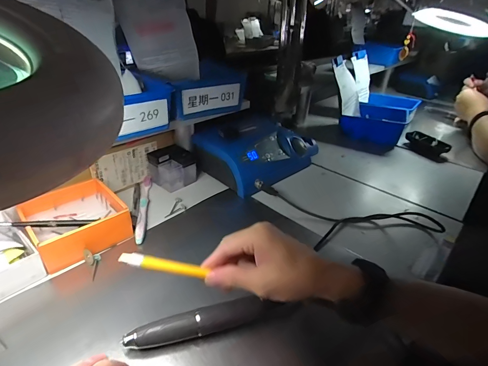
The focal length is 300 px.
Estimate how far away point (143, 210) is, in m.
0.51
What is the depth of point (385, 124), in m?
0.88
